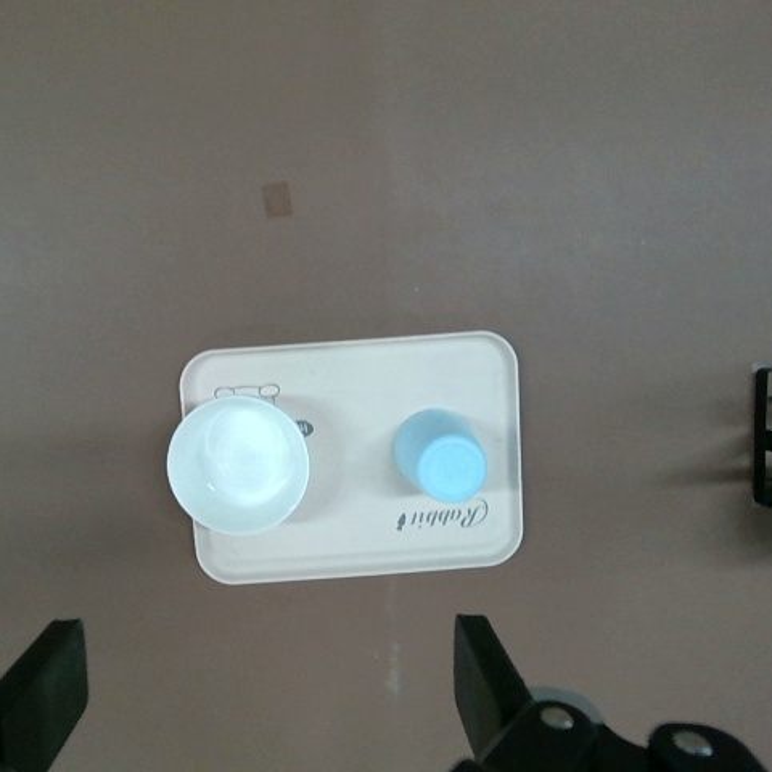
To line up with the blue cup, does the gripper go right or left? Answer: right
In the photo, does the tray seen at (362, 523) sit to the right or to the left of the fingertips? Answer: right
